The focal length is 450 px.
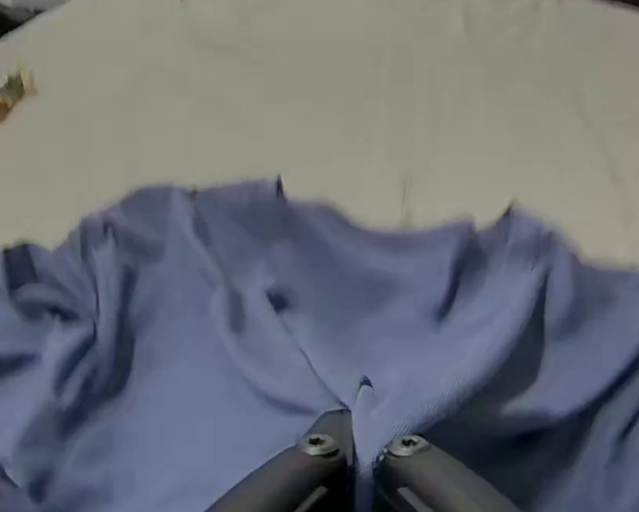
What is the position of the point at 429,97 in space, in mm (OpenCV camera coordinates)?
(103, -150, 395)

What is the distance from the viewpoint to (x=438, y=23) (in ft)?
1.745

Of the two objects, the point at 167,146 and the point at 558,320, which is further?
the point at 167,146

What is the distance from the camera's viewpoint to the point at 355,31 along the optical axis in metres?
0.506

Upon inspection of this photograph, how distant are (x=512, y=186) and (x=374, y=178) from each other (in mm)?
105

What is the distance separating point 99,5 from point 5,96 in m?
0.367

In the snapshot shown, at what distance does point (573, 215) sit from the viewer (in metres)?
0.289

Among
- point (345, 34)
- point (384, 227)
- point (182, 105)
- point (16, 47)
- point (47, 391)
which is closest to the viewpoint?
point (47, 391)

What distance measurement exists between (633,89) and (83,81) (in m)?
0.668

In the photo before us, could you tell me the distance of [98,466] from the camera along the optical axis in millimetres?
164

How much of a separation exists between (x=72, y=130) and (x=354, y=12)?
0.400m

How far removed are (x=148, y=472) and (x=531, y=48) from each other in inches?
23.30

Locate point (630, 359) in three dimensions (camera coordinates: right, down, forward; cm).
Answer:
(14.7, 5.3, 17.6)

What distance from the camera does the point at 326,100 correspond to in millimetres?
393

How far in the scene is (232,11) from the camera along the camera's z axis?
0.572 meters

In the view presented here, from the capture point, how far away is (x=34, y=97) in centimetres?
43.9

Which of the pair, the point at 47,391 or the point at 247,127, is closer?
the point at 47,391

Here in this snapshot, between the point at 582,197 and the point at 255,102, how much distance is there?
11.65 inches

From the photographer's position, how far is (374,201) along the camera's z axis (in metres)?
0.305

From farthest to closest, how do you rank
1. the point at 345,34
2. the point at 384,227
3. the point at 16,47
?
the point at 16,47 → the point at 345,34 → the point at 384,227

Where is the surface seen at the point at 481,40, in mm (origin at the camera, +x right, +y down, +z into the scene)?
(203, -275, 498)

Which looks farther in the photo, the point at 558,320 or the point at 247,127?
the point at 247,127

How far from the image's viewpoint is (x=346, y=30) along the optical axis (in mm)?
506
